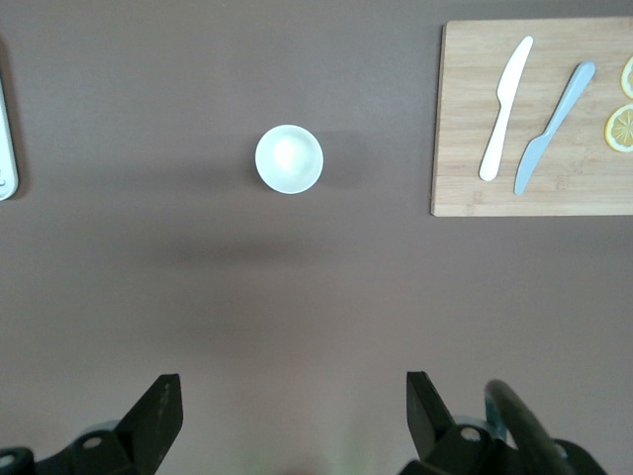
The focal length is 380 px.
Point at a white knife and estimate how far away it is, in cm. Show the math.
Pixel: (508, 83)
Endpoints: (484, 179), (522, 39)
Size in pixels = √((522 − 484)² + (179 − 39)²) = 145 px
True size ≈ 16.9 cm
Distance = focal length × true size / size in pixels = 380 × 16.9 / 145 = 44.3 cm
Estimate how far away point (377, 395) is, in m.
0.608
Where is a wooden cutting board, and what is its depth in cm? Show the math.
Pixel: (581, 177)
Endpoints: (532, 20), (532, 215)
Size in pixels = 215 − 20 = 195 px
True size ≈ 23.8 cm
Distance = focal length × true size / size in pixels = 380 × 23.8 / 195 = 46.4 cm
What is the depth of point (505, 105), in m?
0.471
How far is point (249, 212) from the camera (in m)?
0.529
